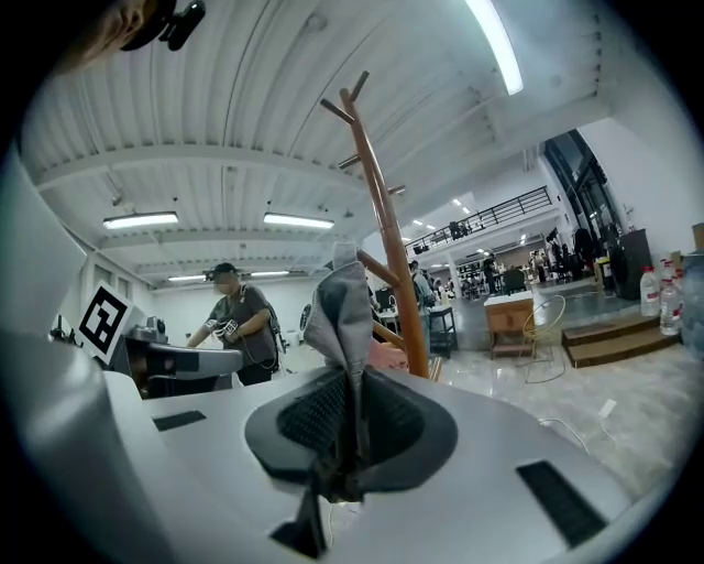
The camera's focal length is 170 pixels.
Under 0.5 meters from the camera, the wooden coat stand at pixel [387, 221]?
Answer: Yes.
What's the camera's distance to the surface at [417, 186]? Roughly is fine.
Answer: 2.9 meters.
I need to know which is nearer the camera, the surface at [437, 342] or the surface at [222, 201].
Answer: The surface at [222, 201].
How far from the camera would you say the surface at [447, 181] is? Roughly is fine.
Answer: 2.5 meters.
